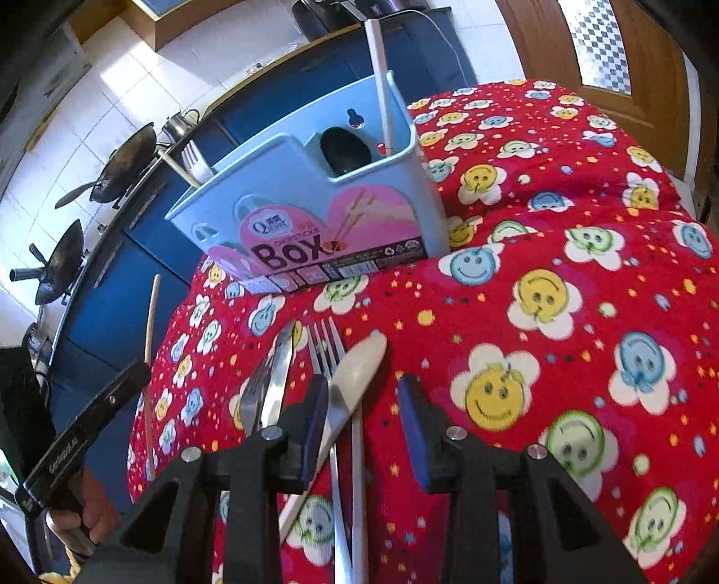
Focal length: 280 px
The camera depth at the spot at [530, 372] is 3.9in.
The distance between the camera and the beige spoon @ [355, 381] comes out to 5.1in.
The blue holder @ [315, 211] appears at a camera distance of 5.8in.
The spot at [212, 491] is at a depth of 2.4in.
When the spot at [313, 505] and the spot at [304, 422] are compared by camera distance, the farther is the spot at [313, 505].
